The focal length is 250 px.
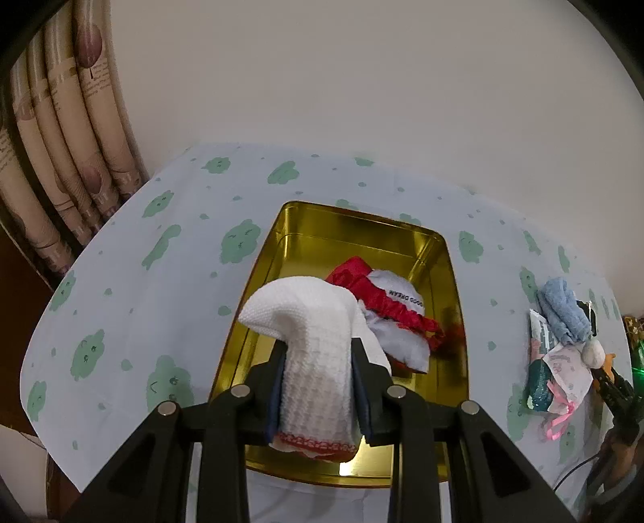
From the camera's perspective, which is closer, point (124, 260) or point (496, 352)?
point (496, 352)

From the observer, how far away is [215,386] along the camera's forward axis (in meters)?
0.134

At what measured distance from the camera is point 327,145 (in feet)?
1.335

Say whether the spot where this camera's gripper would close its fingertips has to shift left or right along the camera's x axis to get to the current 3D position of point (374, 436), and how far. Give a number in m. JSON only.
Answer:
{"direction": "right", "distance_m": 0.017}

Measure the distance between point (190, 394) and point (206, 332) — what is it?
0.061m

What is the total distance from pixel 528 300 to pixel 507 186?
0.232 metres

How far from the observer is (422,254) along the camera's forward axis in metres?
0.270

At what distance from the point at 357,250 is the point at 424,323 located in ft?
0.380

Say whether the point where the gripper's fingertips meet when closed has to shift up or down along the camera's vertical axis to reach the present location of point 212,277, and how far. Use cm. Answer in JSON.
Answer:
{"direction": "up", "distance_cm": 3.3}

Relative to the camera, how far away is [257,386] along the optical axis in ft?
0.263

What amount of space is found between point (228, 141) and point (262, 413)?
0.516 m

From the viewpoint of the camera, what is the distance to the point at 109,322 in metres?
0.193

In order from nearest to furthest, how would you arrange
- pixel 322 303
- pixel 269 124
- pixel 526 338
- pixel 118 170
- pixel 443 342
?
pixel 322 303
pixel 443 342
pixel 526 338
pixel 269 124
pixel 118 170

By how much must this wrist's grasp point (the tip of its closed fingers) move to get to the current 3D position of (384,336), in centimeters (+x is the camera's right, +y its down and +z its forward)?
(5.3, 1.3, 5.6)

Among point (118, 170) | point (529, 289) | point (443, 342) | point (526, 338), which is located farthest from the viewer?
point (118, 170)

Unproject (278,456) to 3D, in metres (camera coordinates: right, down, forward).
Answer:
(-0.030, 0.137, 0.151)

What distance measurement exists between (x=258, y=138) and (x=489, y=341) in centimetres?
50.2

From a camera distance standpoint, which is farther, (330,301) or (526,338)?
(526,338)

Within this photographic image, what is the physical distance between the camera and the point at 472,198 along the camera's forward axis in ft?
1.234

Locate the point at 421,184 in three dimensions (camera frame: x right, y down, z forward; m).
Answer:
(0.177, -0.158, 0.380)

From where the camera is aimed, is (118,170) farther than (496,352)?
Yes

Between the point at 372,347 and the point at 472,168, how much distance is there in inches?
16.25

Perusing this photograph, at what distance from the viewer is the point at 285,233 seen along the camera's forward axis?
10.58 inches

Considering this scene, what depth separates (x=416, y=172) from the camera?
1.310 feet

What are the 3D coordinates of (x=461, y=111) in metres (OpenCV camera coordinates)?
(0.232, -0.265, 0.283)

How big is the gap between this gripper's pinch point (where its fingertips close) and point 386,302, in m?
0.093

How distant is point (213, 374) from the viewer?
7.25 inches
